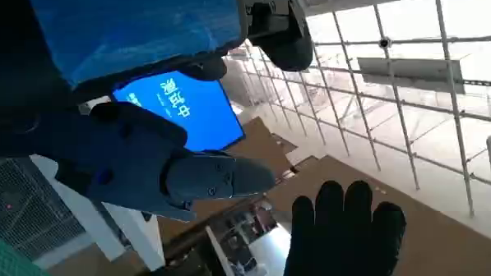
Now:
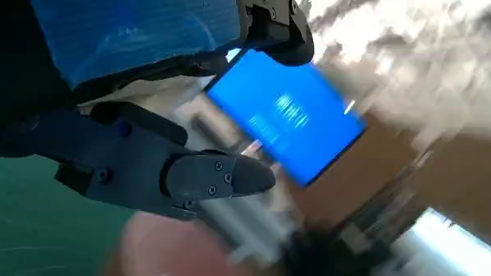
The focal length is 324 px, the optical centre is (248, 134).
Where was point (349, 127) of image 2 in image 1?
[230, 128]
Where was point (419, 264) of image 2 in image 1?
[268, 266]
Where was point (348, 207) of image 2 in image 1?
[216, 205]
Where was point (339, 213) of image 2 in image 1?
[207, 210]
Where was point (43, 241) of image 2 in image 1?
out of view
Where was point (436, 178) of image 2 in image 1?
[298, 191]
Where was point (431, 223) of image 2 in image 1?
[286, 231]
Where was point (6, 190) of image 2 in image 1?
out of view
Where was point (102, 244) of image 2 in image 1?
out of view
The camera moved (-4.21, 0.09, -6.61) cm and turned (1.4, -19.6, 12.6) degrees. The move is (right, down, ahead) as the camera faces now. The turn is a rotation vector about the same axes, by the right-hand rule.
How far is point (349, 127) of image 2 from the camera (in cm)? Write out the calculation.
Match in image 1: (230, 128)
Lens distortion: small
With the camera's turn undone = (230, 128) rotated by (-1.4, 19.6, -12.6) degrees = (343, 127)
Parallax in x = 343 - 349 = -6 px, too small to triangulate
Estimated depth ≈ 128.7 cm
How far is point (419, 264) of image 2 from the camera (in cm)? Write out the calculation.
Match in image 1: (268, 266)
Lens distortion: small
With the camera's turn undone = (268, 266) rotated by (-1.4, 19.6, -12.6) degrees = (421, 268)
Parallax in y = 268 - 264 = 4 px, too small to triangulate
Estimated depth ≈ 244.4 cm
